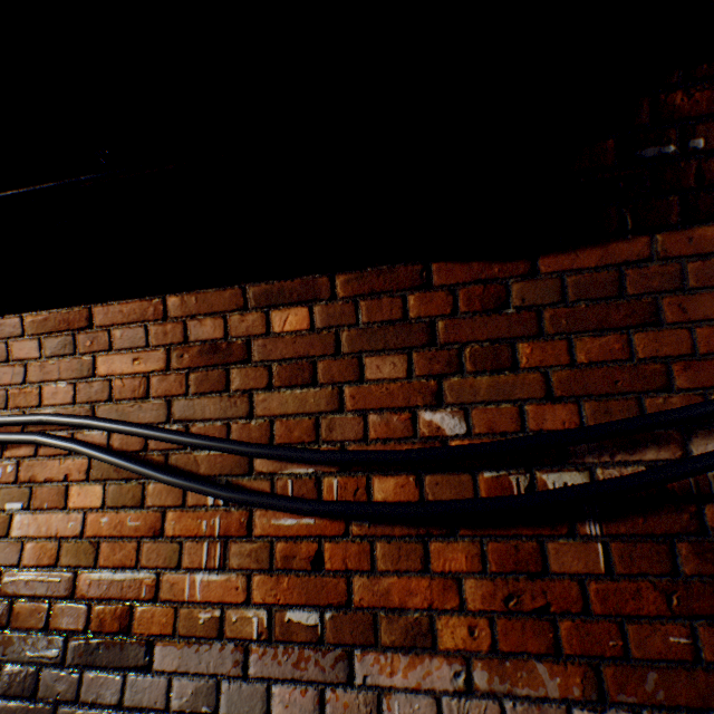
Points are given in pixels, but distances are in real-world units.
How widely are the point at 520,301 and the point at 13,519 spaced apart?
75.5 inches

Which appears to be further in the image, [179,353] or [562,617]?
[179,353]

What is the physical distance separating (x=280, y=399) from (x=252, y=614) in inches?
25.3

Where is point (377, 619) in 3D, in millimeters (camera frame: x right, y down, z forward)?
(58, 739, 1004)

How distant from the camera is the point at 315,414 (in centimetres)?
117

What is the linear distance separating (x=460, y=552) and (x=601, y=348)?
71 cm

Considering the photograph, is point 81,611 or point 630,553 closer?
point 630,553

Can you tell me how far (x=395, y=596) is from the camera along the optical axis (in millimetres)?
1010

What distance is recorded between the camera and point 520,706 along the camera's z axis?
0.90m

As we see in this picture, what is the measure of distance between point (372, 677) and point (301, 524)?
43 centimetres

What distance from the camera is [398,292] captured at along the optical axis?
1.15 m

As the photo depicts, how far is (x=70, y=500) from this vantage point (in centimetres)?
127

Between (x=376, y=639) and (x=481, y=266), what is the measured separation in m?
1.12

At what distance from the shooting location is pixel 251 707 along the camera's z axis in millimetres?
1006

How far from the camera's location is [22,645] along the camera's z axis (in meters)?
1.18

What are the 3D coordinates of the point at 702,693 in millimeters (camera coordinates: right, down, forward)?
(813, 792, 841)

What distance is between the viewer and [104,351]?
4.40ft

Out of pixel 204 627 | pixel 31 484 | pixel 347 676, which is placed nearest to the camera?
pixel 347 676

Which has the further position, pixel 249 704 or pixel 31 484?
pixel 31 484

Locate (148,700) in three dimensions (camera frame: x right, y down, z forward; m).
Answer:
(-0.62, 1.02, 1.06)

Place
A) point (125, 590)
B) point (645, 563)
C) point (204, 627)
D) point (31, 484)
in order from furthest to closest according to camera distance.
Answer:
point (31, 484) > point (125, 590) > point (204, 627) > point (645, 563)

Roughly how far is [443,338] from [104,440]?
125 centimetres

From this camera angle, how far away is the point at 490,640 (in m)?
0.94
